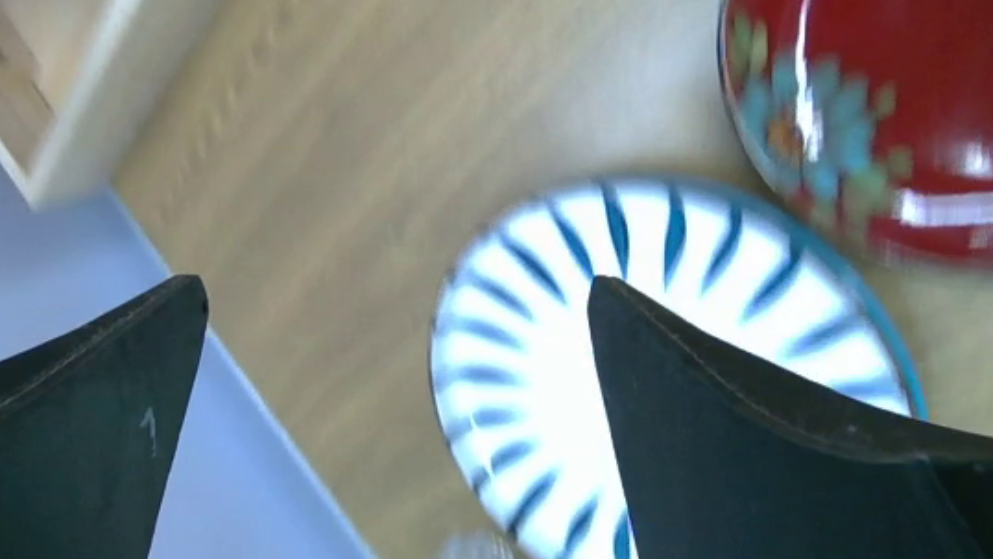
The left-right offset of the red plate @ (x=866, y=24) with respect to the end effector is 6.0 inches right.
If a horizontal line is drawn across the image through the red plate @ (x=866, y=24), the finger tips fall below it.
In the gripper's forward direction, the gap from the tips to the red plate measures 4.6 inches.
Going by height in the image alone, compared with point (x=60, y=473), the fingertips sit higher.
